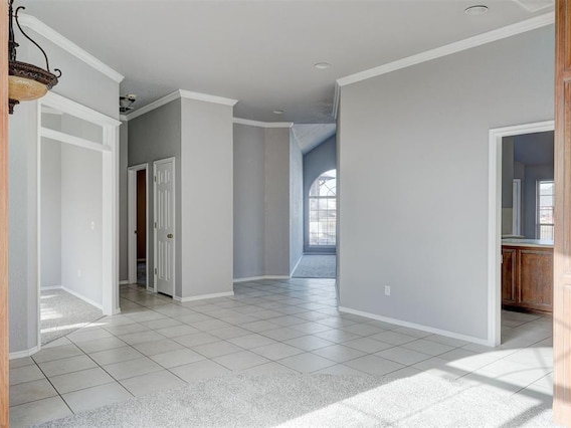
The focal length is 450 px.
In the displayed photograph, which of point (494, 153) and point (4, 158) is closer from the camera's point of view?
point (4, 158)

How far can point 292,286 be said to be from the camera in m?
7.67

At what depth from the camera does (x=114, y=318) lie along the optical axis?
5286 millimetres

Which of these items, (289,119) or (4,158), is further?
(289,119)

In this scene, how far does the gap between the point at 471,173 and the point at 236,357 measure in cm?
278

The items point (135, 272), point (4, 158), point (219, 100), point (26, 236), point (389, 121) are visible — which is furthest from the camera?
point (135, 272)

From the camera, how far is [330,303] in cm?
621

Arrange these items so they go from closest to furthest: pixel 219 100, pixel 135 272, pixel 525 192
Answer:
pixel 219 100 → pixel 135 272 → pixel 525 192

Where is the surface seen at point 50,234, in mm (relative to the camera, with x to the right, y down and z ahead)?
(-3711, 326, 7095)

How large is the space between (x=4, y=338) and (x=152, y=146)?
511 cm

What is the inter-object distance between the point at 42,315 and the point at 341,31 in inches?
182

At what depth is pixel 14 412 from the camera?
2.79m

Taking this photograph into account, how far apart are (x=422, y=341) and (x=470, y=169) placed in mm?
1719

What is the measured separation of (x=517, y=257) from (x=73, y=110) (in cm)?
540

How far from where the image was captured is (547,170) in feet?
35.3

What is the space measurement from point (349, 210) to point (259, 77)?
1.98 m

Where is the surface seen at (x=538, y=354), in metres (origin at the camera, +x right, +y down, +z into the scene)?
(2.22, 1.23, 4.02)

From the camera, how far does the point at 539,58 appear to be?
12.8ft

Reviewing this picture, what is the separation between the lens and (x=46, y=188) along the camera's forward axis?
709 centimetres

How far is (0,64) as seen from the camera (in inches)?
88.1

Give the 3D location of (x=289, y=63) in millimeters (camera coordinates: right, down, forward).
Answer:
(39, -1679, 5056)

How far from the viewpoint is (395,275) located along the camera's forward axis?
504 cm

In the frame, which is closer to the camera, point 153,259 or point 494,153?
point 494,153
